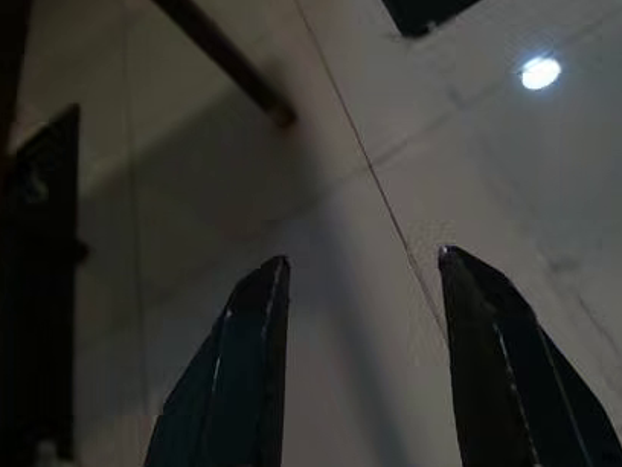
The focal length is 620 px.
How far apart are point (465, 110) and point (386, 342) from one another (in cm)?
39.2

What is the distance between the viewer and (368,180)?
1022mm

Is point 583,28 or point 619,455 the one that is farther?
point 583,28

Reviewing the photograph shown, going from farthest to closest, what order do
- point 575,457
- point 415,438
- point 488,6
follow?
point 488,6, point 415,438, point 575,457

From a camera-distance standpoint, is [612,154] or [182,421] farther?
[612,154]

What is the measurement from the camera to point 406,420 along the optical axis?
0.796 m

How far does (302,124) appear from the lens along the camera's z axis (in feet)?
3.889

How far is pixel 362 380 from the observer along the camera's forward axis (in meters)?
0.854

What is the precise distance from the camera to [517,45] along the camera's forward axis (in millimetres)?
986

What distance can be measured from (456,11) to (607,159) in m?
0.434

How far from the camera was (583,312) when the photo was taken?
2.429 feet

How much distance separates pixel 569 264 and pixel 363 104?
49.3 cm

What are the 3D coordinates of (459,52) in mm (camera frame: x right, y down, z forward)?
(256, -311, 1051)

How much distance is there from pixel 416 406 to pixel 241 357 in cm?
75.7

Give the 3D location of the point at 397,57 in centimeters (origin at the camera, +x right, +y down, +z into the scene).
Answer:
(16.0, -32.6, 113.3)

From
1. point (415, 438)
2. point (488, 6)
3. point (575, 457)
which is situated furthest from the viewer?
point (488, 6)

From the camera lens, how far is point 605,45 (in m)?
0.896

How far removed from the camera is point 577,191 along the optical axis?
82.2 centimetres

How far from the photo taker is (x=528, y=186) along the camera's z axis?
0.860m

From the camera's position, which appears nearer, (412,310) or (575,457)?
(575,457)

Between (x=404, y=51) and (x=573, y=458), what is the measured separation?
112.8 cm

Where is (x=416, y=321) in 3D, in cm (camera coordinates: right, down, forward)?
(14.4, 11.8, 85.2)

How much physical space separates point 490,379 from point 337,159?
1.017 meters
